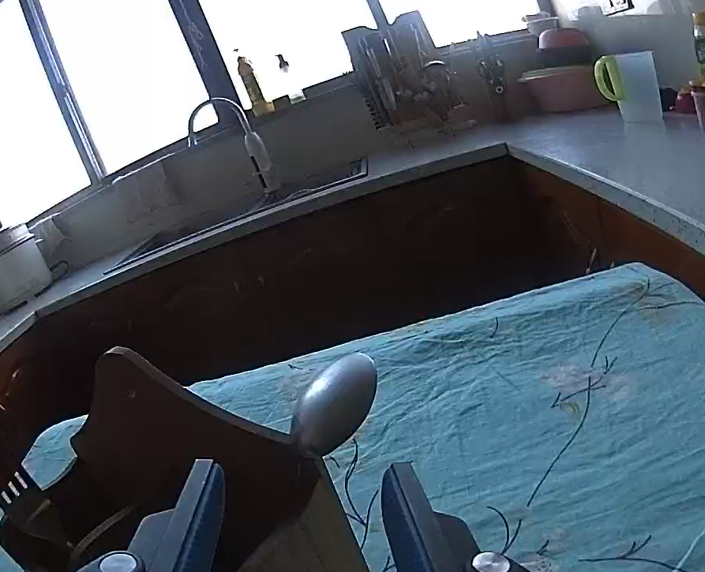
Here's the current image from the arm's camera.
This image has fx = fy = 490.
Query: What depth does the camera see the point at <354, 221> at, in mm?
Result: ~1161 mm.
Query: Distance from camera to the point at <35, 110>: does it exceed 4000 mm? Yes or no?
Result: No.
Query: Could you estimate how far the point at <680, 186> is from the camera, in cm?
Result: ~49.6 cm.
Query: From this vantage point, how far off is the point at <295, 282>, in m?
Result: ~1.223 m.
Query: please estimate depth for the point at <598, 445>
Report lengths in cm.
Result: ~27.4 cm.
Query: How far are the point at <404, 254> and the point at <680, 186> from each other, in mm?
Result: ~743 mm.
